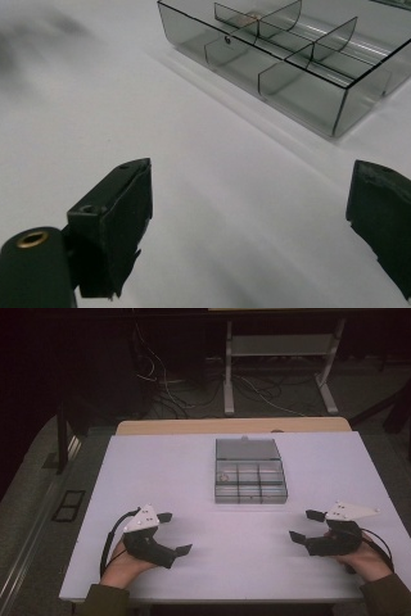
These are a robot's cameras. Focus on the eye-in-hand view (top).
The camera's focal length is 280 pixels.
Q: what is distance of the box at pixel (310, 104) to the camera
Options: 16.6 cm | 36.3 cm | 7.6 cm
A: 16.6 cm
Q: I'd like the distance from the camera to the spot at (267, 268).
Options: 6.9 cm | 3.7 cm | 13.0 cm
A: 13.0 cm
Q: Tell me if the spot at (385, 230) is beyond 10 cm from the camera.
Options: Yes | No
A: No
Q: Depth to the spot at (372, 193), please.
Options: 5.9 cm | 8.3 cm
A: 8.3 cm
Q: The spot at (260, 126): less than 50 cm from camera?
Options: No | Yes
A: Yes
